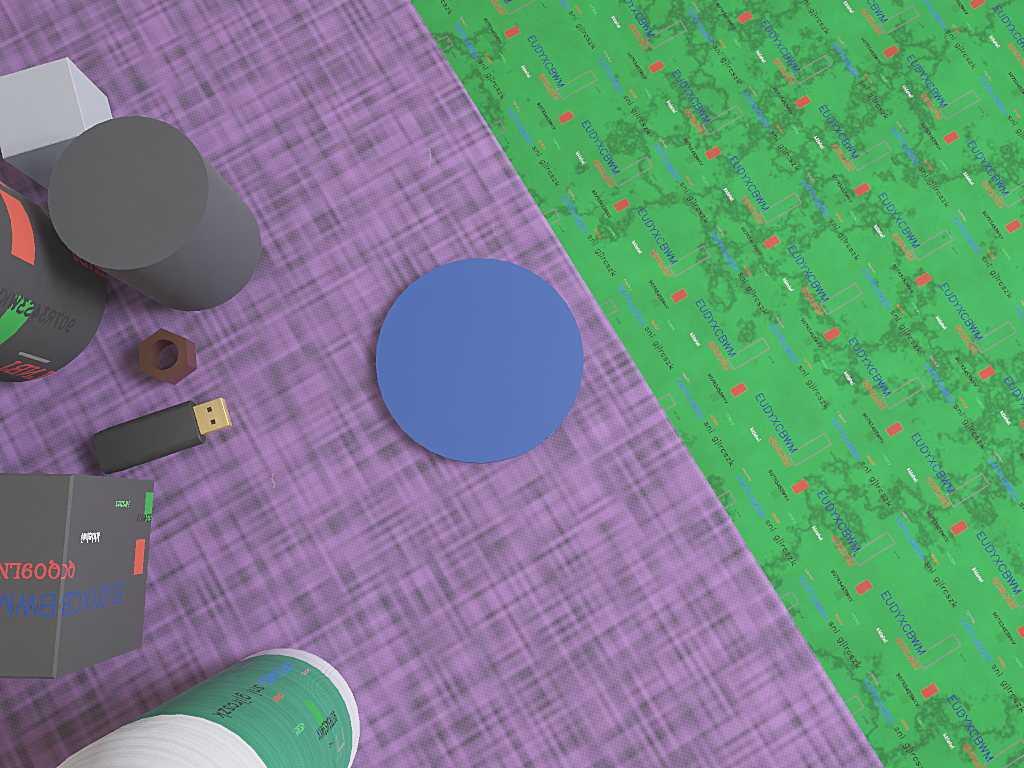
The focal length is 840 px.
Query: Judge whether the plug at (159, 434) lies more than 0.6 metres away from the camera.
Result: no
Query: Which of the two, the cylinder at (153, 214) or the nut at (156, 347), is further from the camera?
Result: the nut
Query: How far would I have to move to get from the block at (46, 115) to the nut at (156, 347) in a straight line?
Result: 0.099 metres
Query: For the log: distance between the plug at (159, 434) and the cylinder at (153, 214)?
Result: 0.092 metres
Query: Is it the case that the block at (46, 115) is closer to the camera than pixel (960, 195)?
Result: yes
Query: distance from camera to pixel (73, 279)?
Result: 0.323 metres
